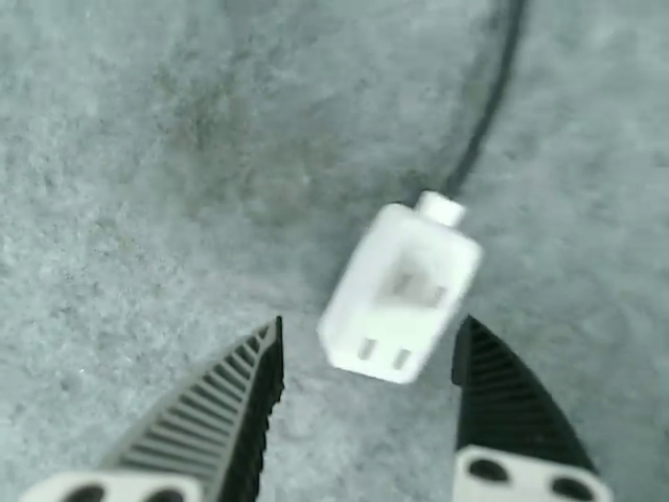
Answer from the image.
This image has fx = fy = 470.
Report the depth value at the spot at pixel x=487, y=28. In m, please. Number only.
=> 0.114
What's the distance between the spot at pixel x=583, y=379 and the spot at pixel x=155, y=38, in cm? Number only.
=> 16.0
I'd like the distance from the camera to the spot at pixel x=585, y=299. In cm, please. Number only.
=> 14.1
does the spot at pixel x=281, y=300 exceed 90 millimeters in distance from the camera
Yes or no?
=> yes
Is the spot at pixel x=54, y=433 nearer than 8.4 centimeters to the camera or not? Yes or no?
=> no
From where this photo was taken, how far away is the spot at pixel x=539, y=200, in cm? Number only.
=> 13.0
